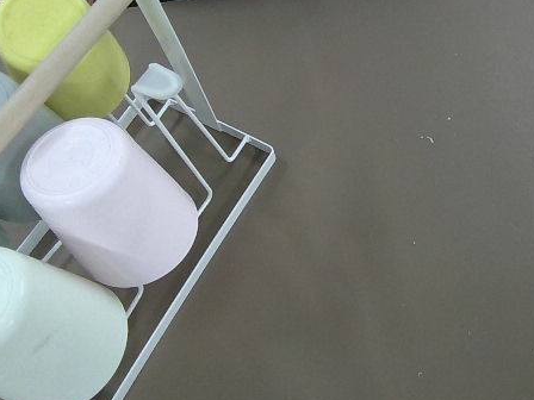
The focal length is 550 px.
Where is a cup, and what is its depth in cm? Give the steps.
Position in the image: (123, 217)
Endpoints: (42, 136), (172, 267)
Size in the image = √((172 - 42)² + (267 - 136)²) = 185 px
Physical size ≈ 9.9 cm
Distance = focal length · physical size / size in the image = 550 · 9.9 / 185 = 29.4 cm
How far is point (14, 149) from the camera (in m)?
0.297
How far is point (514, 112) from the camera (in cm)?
46.5
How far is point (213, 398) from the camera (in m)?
0.378
